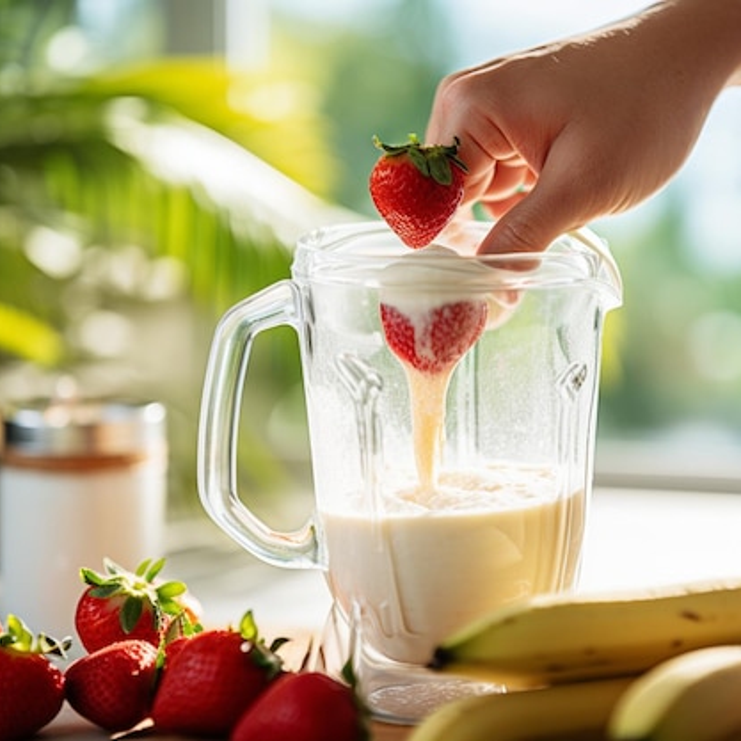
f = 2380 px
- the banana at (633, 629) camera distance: 921 mm
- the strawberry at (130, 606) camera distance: 1041 mm
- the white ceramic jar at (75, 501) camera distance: 1275 mm
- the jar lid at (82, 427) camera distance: 1276 mm
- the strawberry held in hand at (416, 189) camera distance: 991 mm
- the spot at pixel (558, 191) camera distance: 1018 mm
